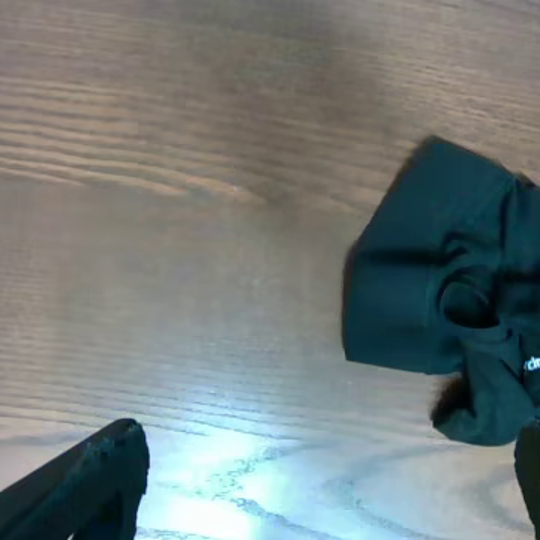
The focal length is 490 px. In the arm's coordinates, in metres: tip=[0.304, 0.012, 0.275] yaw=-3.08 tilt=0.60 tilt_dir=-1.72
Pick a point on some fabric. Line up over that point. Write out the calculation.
Fabric: at (507, 272)
Spot straight below the gripper: (277, 360)
Gap right in the picture ≈ 0.184 m
Gap up in the picture ≈ 0.073 m
Picture right, in the arm's axes = (cos(yaw), sin(yaw)) = (cos(-3.08), sin(-3.08)) = (-0.998, -0.062)
Picture up, in the arm's axes = (-sin(yaw), cos(yaw)) = (0.062, -0.998)
Move = gap right × picture right + gap up × picture up = 0.184 × (-0.998, -0.062) + 0.073 × (0.062, -0.998) = (-0.179, -0.084) m
Goal = tip + move = (0.304, 0.012) + (-0.179, -0.084) = (0.125, -0.072) m
Length of the move = √((-0.179)² + (-0.084)²) = 0.198 m
Lined up to begin with (within 0.02 m)? 0.198 ≥ 0.02, so no
